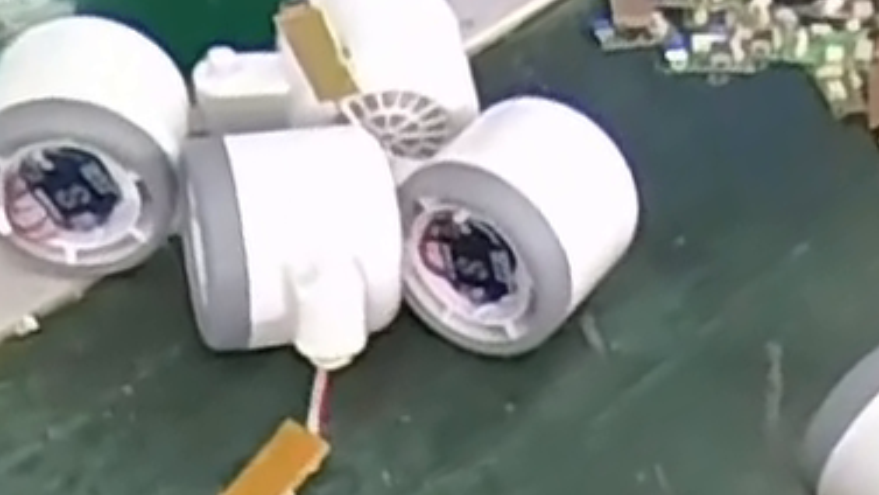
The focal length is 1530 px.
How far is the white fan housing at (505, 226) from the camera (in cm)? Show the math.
Opposite edges: (605, 130), (418, 318)
Physical size ≈ 7.6 cm
Size in the image = √((605 - 418)² + (318 - 130)²) = 265 px
Depth = focal length · physical size / size in the image = 1530 · 7.6 / 265 = 43.9 cm
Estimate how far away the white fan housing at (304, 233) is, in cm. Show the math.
Opposite edges: (328, 125), (328, 370)
Physical size ≈ 6.7 cm
Size in the image = 370 - 125 = 245 px
Depth = focal length · physical size / size in the image = 1530 · 6.7 / 245 = 41.8 cm
